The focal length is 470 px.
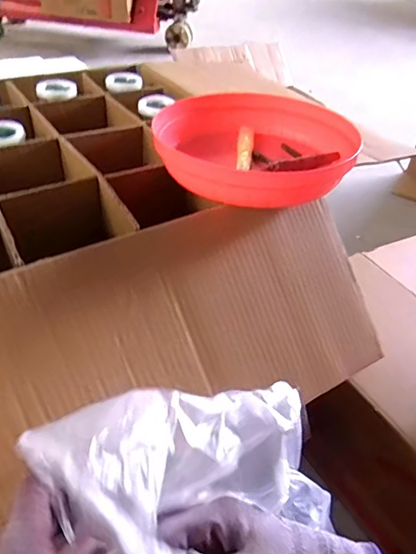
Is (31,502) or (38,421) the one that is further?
(38,421)

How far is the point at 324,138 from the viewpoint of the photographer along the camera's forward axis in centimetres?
57.6

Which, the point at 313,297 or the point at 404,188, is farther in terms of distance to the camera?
the point at 404,188

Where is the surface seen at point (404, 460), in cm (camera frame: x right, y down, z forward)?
(29.4, 27.4, 68.7)

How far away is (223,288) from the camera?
0.469m

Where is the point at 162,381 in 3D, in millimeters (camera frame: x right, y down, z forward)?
(-42, 95, 423)

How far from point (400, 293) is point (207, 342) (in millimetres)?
651

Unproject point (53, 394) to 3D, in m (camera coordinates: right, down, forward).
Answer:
(-0.125, 0.095, 0.380)

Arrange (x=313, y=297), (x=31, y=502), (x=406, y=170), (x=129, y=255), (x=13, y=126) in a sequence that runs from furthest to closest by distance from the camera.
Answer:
(x=406, y=170) → (x=13, y=126) → (x=313, y=297) → (x=129, y=255) → (x=31, y=502)

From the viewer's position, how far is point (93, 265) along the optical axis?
408 millimetres

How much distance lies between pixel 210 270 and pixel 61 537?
0.259 meters

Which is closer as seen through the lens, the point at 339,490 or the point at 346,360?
the point at 346,360

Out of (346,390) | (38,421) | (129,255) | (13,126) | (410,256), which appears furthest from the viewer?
(410,256)

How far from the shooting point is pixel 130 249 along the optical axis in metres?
0.424

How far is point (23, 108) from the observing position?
0.650 metres

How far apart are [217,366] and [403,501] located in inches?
18.59

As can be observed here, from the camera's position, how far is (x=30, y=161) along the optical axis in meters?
0.578

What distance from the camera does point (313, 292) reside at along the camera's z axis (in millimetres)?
520

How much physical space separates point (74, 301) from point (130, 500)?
0.615ft

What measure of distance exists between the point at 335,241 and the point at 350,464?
1.445 ft

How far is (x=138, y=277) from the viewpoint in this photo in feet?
1.394

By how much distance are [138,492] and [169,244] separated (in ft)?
0.766

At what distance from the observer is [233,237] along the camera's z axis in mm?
478
